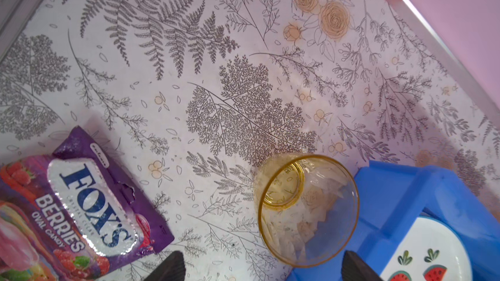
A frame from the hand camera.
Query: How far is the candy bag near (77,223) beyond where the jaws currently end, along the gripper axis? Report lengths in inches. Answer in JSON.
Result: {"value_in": 2.7}
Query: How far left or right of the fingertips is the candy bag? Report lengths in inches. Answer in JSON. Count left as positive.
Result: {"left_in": 6.4}
